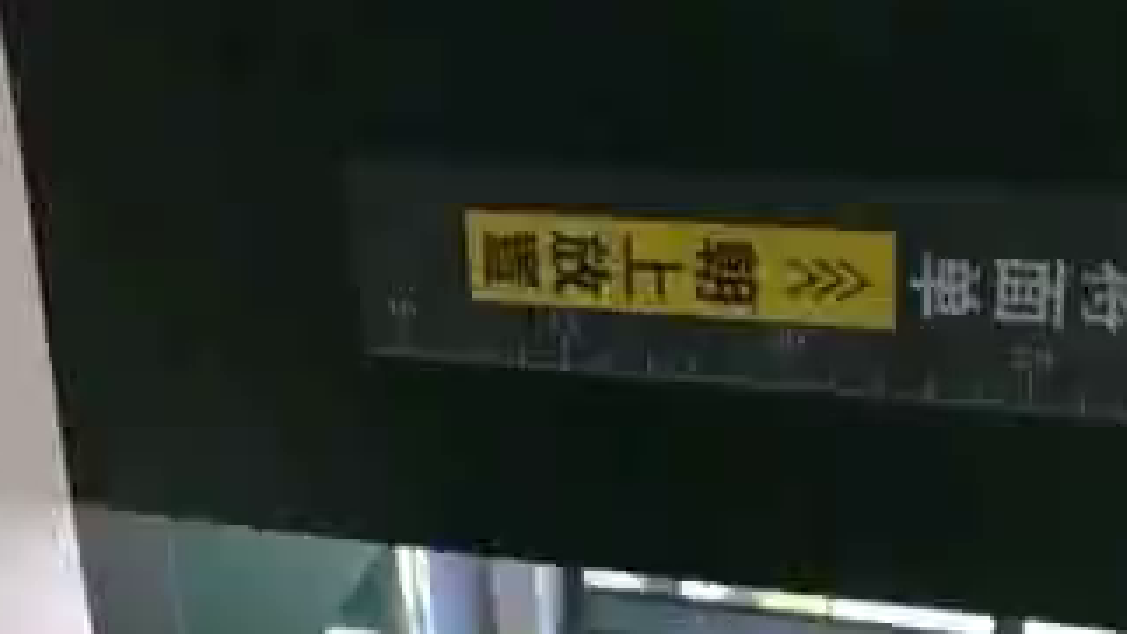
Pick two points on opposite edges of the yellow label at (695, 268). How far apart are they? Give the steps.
True size ≈ 7.9 cm
Opposite edges: (467, 253), (894, 282)
Size in pixels = √((894 - 467)² + (282 - 253)²) = 428 px
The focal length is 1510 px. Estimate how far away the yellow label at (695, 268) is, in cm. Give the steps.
Depth = focal length × true size / size in pixels = 1510 × 7.9 / 428 = 27.9 cm
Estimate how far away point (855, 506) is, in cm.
27.7
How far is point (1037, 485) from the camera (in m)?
0.263
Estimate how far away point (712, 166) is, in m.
0.271
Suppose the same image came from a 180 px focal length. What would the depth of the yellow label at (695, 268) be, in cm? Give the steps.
Depth = focal length × true size / size in pixels = 180 × 7.9 / 428 = 3.3 cm
